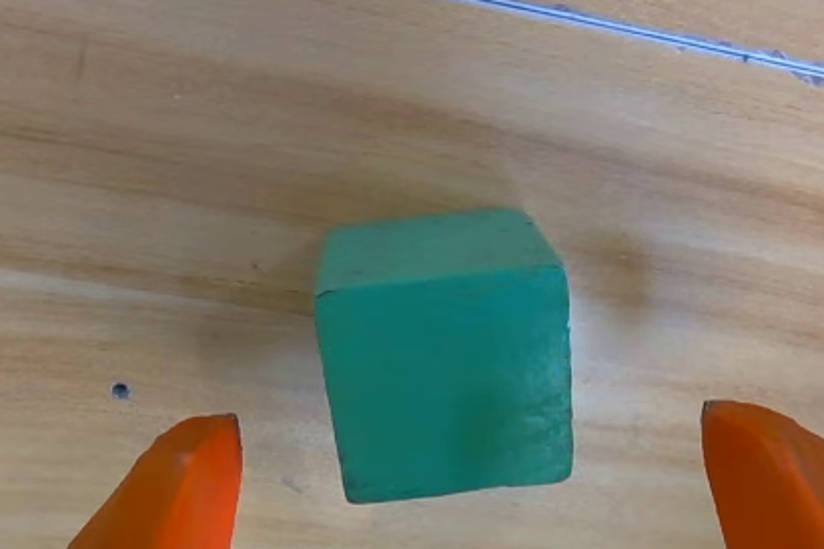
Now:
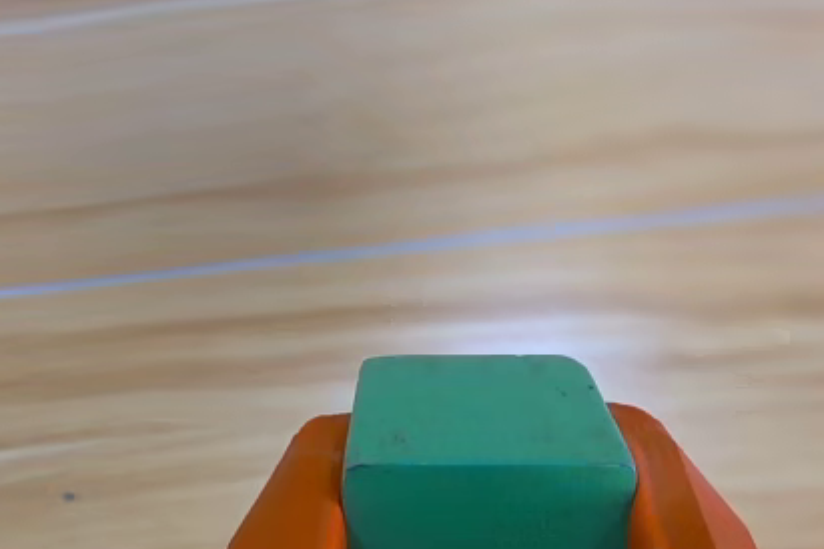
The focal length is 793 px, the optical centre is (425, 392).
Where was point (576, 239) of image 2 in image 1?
out of view
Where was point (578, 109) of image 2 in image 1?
out of view
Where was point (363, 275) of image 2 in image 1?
out of view
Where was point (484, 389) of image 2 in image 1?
moved
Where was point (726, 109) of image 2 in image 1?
out of view
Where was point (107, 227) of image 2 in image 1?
out of view
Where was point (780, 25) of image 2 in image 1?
out of view
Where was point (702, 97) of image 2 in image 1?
out of view
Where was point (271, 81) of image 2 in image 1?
out of view
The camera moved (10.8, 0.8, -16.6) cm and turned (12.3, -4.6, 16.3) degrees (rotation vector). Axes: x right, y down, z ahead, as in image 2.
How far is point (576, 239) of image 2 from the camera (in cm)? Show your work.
In image 1: out of view, so can't triangulate
Estimated depth ≈ 32.8 cm
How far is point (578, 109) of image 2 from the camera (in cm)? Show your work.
In image 1: out of view, so can't triangulate
Estimated depth ≈ 31.6 cm
